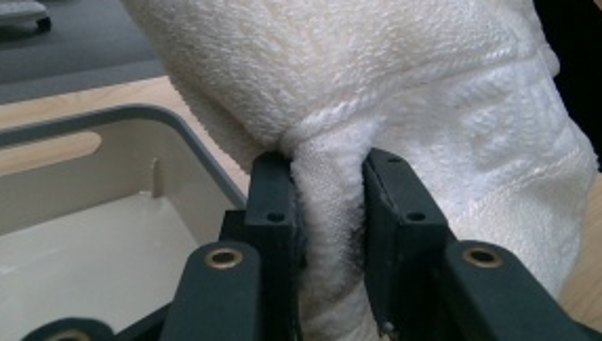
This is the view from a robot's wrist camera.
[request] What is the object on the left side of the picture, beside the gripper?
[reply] A light-coloured plastic bin with a grey rim
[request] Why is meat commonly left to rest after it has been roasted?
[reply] Resting allows the meat to retain more of its juices when it is carved.
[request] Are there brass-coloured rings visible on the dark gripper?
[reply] Yes, there are.
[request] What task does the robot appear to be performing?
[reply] The gripper appears to be picking up or moving a white towel.
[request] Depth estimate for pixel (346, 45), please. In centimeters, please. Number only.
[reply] 10
